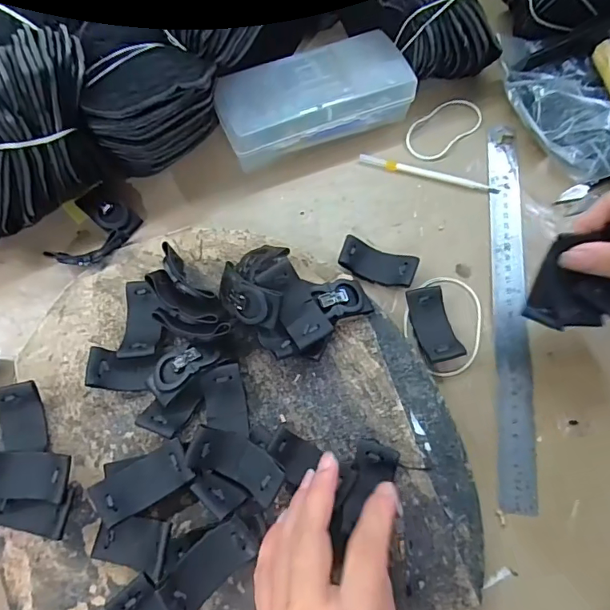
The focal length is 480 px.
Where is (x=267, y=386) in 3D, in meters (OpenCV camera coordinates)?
(-0.025, 0.055, 0.326)

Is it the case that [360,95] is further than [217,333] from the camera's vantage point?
Yes

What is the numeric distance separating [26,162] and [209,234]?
130 millimetres

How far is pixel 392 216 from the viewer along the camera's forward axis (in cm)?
39.1

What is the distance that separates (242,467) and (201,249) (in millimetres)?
165

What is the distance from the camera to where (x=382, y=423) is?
31.7 cm

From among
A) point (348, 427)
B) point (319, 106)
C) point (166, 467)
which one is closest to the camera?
point (166, 467)

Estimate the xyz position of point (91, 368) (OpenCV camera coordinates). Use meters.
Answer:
(-0.138, 0.041, 0.310)

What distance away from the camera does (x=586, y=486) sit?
0.316 meters

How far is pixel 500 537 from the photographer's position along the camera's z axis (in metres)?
0.306

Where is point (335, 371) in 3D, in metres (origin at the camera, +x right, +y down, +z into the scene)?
(0.021, 0.046, 0.330)

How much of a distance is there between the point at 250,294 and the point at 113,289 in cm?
11.3

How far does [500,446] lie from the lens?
0.324 metres

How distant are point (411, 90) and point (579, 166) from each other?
0.481 feet

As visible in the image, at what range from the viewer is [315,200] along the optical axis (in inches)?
15.56

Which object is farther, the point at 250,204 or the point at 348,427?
the point at 250,204

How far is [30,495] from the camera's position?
0.915 ft

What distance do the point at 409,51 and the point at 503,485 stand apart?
1.110ft

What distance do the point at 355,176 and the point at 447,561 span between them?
0.289 m

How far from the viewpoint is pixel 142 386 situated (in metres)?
0.319

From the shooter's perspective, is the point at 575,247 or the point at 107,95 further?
the point at 107,95

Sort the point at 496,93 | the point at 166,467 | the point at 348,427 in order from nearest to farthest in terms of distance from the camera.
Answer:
the point at 166,467 < the point at 348,427 < the point at 496,93

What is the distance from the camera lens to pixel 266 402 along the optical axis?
322mm
